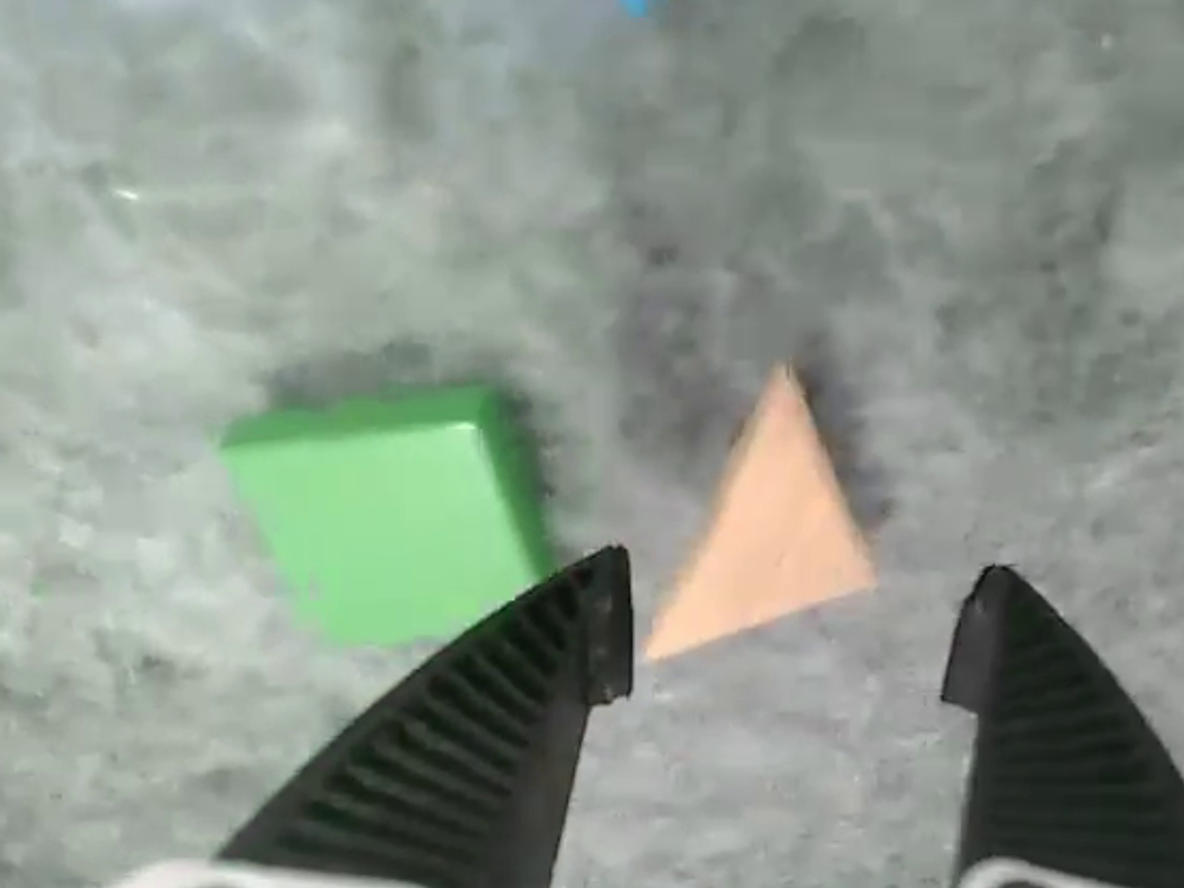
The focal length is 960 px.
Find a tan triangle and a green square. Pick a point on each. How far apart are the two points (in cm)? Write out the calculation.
Tan triangle: at (762, 526), depth ~ 13.0 cm
Green square: at (389, 505), depth ~ 12.1 cm
Offset in the image plane ~ 4.7 cm
Depth offset = 13.0 - 12.1 = 0.9 cm
Straight-line distance = sqrt(offset in the image plane**2 + depth offset**2) = sqrt(4.7**2 + 0.9**2) = 4.8 cm
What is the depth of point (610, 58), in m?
0.10
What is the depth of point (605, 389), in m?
0.12
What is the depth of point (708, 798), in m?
0.17
